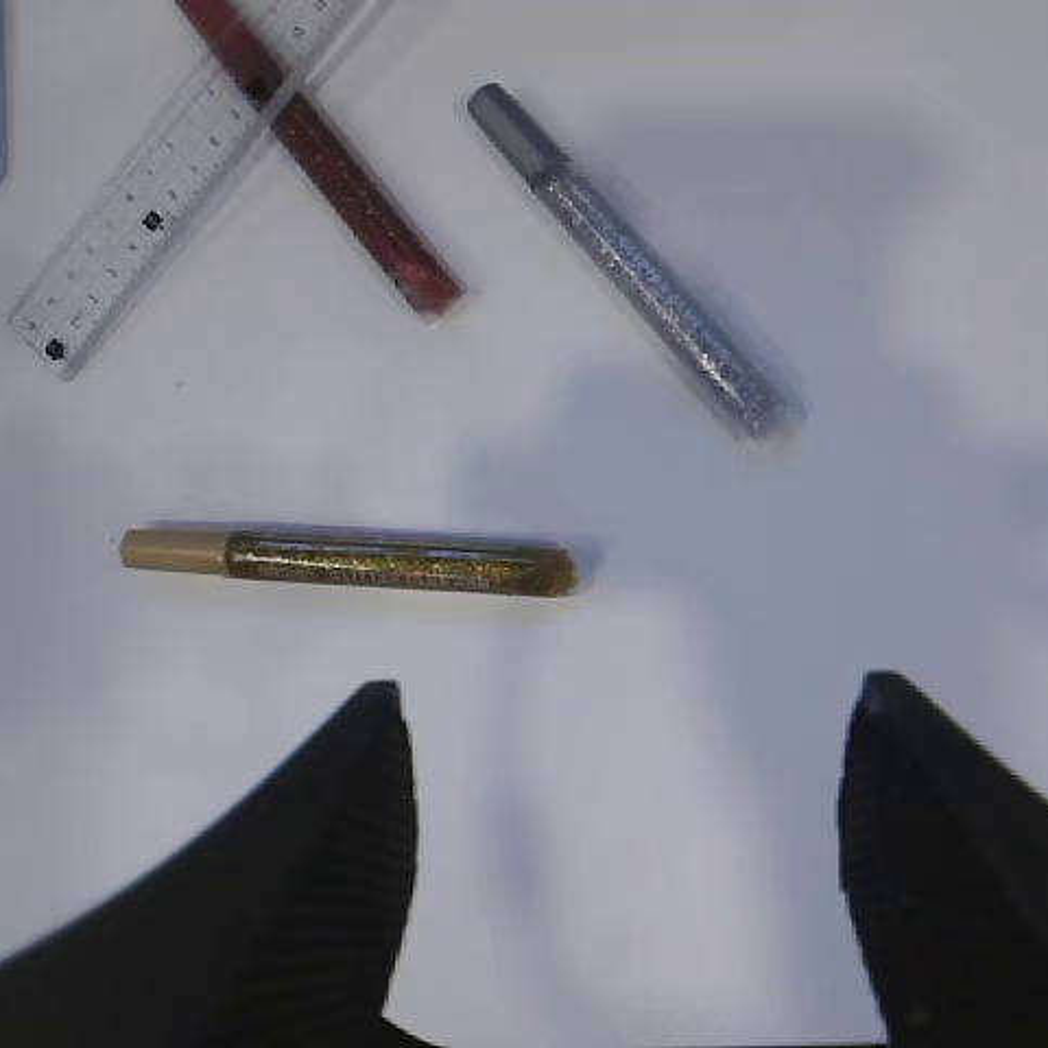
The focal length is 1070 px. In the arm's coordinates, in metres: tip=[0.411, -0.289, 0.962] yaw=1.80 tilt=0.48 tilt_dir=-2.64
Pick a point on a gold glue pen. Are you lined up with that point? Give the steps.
Gold glue pen: pixel (343, 562)
Where the gripper would land: (696, 594)
Offset right in the image ≈ -0.096 m
Offset up in the image ≈ 0.009 m
Image right, in the arm's axes = (cos(yaw), sin(yaw)) = (cos(1.80), sin(1.80)) = (-0.227, 0.974)
Image up, in the arm's axes = (-sin(yaw), cos(yaw)) = (-0.974, -0.227)
Move = offset right * image right + offset up * image up = -0.096 * (-0.227, 0.974) + 0.009 * (-0.974, -0.227) = (0.013, -0.096) m
Target = tip + move = (0.411, -0.289) + (0.013, -0.096) = (0.424, -0.385) m
Distance to move = sqrt(0.013^2 + (-0.096)^2) = 0.097 m
Lined up (within 0.02 m)? 0.097 >= 0.02, so no
